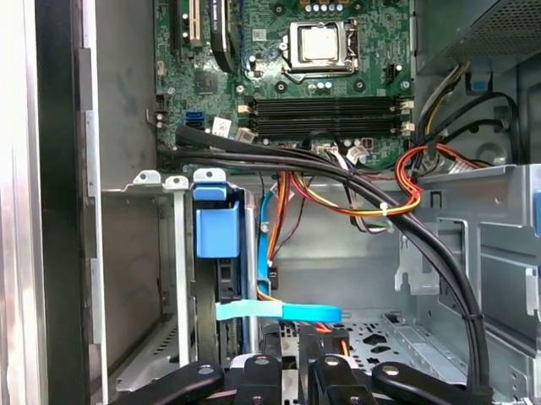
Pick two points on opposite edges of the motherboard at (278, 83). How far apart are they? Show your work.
True span ≈ 24.5 cm
Endpoints: (155, 83), (412, 83)
Apparent span = 412 − 155 = 257 px
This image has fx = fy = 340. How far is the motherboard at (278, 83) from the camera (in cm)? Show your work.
Distance from the camera = focal length × true span ÷ apparent span = 340 × 24.5 ÷ 257 = 32.4 cm
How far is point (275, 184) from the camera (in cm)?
26.9
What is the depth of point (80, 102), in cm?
16.9
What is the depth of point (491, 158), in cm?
32.6
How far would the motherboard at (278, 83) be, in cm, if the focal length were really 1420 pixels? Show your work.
Distance from the camera = focal length × true span ÷ apparent span = 1420 × 24.5 ÷ 257 = 135.4 cm
